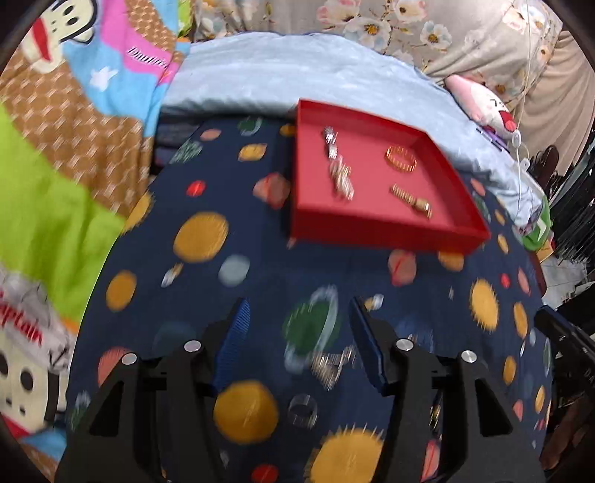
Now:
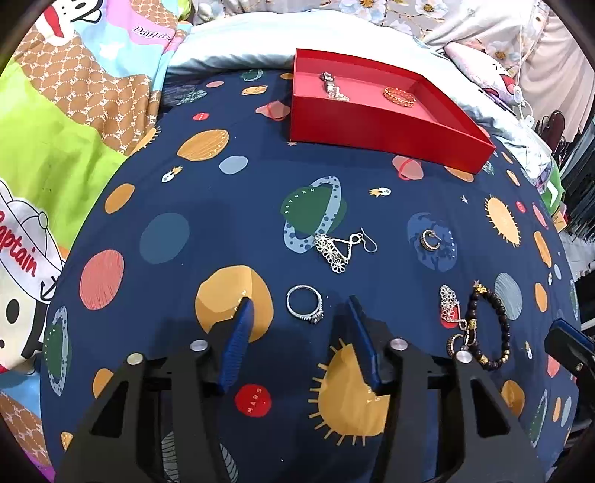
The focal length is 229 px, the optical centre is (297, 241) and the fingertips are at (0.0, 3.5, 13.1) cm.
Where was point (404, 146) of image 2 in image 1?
[401, 242]
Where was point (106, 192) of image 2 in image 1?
[106, 275]
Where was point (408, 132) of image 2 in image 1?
[408, 235]
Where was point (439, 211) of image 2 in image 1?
[425, 314]
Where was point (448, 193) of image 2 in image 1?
[436, 293]
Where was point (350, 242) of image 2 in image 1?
[342, 358]
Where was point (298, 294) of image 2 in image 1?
[297, 409]
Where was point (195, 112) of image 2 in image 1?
[189, 179]
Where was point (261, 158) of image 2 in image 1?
[261, 264]
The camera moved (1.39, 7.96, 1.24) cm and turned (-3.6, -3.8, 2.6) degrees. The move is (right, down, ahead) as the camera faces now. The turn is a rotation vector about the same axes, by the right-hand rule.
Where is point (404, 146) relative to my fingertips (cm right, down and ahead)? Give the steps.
Match in image 1: (401, 242)
Lens distortion: too large to triangulate
Estimated depth: about 19.8 cm
Right of the camera: about 10.8 cm
Down from the camera: about -9.6 cm
From the fingertips = (right, down, depth) - fingertips = (10.8, -9.6, 19.8) - (0.0, 3.5, 13.1) = (10.8, -13.1, 6.7) cm
Would closing now pinch that exact spot? no
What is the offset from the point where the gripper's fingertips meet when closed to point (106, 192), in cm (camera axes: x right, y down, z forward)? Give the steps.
Match in image 1: (106, 275)
Lens distortion: too large to triangulate
Estimated depth: about 15.9 cm
Right of the camera: about -18.3 cm
Down from the camera: about -4.7 cm
From the fingertips = (right, down, depth) - fingertips = (-18.3, -4.7, 15.9) - (0.0, 3.5, 13.1) = (-18.3, -8.2, 2.8) cm
Would closing now pinch that exact spot? no
